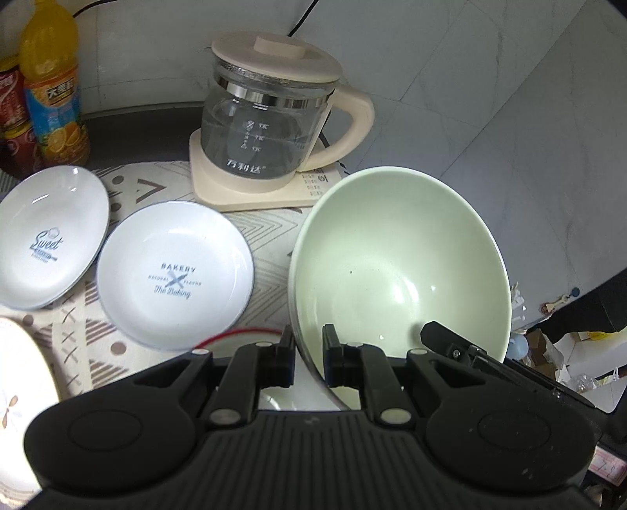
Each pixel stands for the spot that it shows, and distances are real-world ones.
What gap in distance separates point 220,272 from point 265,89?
0.650 feet

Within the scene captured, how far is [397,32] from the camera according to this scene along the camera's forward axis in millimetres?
369

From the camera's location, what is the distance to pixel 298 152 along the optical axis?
0.331m

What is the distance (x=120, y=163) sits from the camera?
1.090 feet

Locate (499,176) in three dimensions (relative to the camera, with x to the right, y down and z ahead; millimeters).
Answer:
(555, -249, 698)

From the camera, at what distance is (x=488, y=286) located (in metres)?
0.172

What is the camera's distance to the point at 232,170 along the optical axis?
12.56 inches

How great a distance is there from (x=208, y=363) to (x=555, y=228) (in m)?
0.845

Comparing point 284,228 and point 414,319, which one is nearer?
point 414,319

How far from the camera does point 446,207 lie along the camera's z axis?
176 millimetres

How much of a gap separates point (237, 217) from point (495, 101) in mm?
756

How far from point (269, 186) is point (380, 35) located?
1.086 ft

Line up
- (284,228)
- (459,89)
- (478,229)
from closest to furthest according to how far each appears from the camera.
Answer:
1. (478,229)
2. (284,228)
3. (459,89)

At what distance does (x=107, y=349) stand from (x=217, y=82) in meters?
0.294

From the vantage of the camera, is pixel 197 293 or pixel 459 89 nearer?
pixel 197 293

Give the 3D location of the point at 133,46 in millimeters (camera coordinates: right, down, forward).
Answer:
(-237, -289, 255)

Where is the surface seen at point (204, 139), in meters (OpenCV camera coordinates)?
(-0.129, -0.149, 0.319)

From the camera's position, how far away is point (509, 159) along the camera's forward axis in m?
0.655

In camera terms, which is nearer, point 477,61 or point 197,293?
point 197,293

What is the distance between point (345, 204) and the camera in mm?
168

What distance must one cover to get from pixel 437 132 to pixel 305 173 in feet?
1.582

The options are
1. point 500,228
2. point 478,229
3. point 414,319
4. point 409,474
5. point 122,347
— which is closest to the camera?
point 409,474

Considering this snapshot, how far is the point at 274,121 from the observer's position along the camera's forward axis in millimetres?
269
